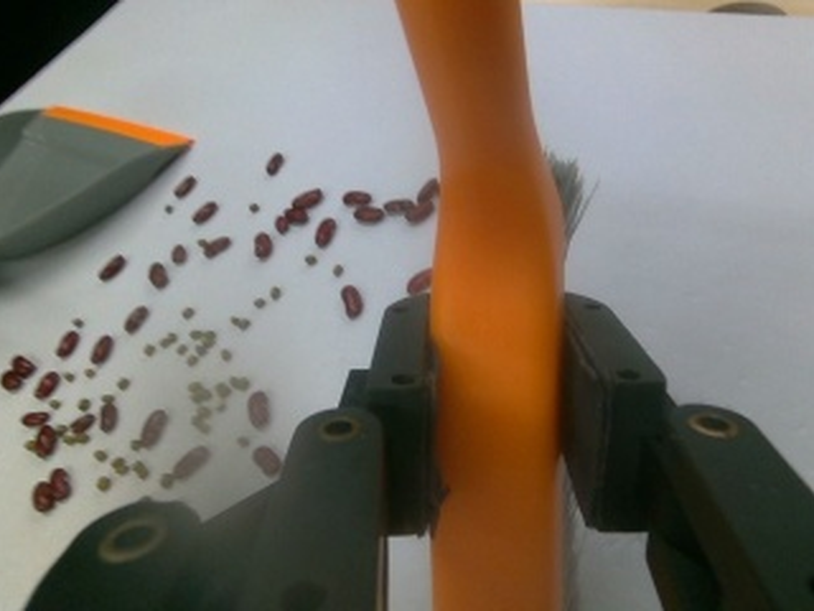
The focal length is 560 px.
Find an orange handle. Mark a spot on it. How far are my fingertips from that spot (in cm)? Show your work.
Where the fingertips would meet: pixel (485, 336), depth: about 11.2 cm
Orange handle: pixel (497, 276), depth: about 9.0 cm
Forward = object depth - fingertip depth = 9.0 - 11.2 = -2.2 cm
Right of the fingertips: about 0.0 cm
Down from the fingertips: about -1.1 cm
Straight-line distance = sqrt(forward^2 + right^2 + down^2) = sqrt((-2.2)^2 + 0.0^2 + (-1.1)^2) = 2.5 cm
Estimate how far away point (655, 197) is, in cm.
24.0
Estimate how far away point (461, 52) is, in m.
0.09
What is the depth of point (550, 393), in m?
0.09
